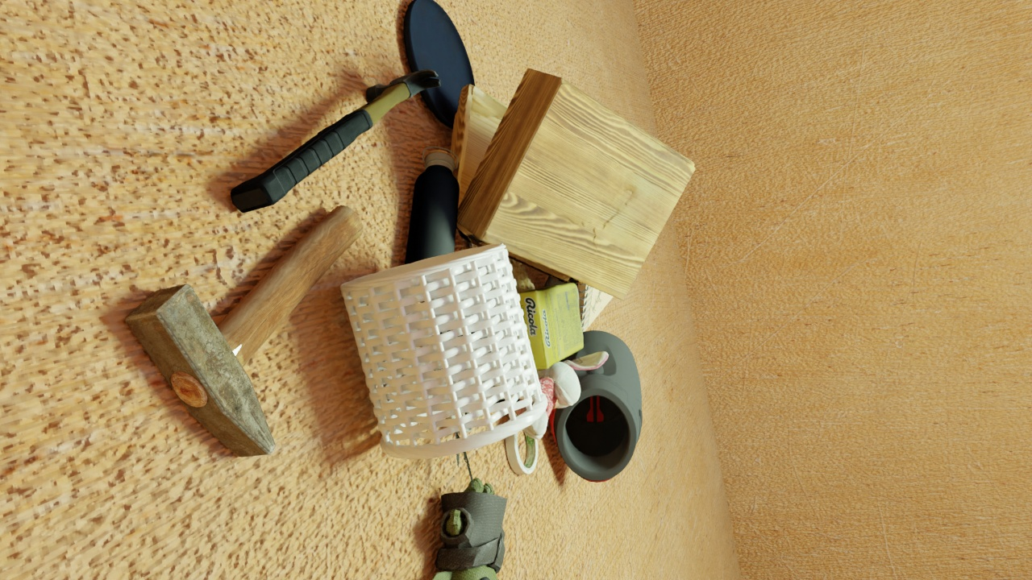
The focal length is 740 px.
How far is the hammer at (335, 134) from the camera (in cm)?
78.8
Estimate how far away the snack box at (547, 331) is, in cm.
118.9
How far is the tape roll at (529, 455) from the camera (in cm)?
117.7
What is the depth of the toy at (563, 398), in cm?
118.6
